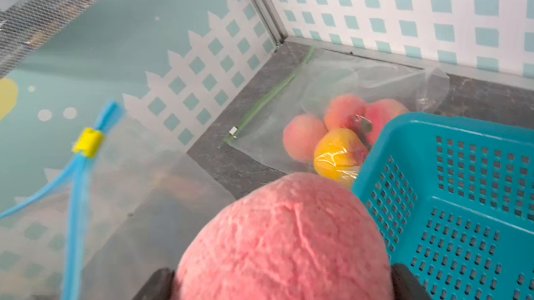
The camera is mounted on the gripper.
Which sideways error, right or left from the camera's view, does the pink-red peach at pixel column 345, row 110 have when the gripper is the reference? Right.
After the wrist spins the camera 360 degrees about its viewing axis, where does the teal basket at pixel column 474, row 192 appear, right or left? Right.
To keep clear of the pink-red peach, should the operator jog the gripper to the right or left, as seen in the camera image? Left.
